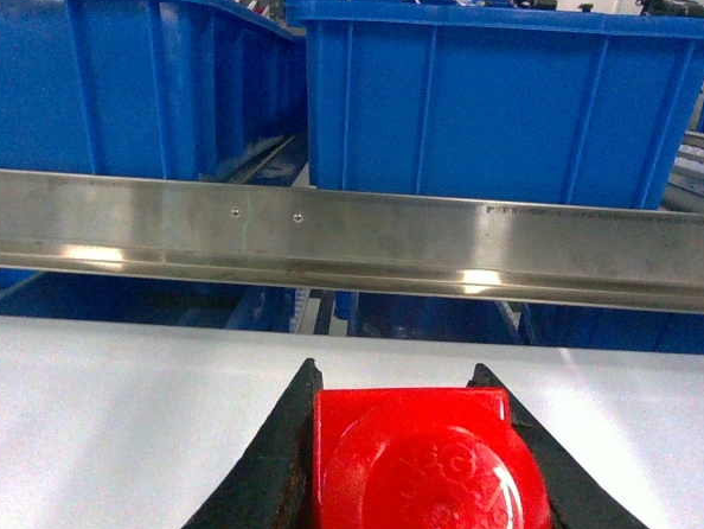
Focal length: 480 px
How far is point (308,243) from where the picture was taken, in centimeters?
It's 43.3 cm away.

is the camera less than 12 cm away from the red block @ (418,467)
Yes

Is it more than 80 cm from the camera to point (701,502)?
No

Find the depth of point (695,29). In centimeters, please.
Point (695,29) sits about 36.7 cm away.

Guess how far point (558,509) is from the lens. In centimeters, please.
Looks like 6.0 cm.

